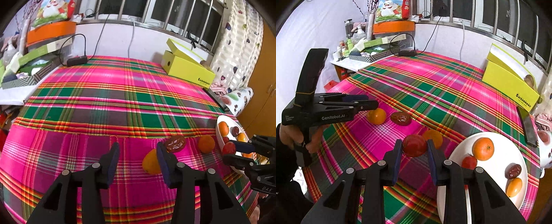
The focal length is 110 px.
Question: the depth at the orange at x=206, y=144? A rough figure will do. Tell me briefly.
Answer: Estimated at 16 centimetres.

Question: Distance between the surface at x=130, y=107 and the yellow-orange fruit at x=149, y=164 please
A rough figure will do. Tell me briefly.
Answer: Roughly 13 centimetres.

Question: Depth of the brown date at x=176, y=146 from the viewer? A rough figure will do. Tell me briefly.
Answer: Looks like 15 centimetres.

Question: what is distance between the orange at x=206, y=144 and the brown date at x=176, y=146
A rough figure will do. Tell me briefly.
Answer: About 7 centimetres apart.

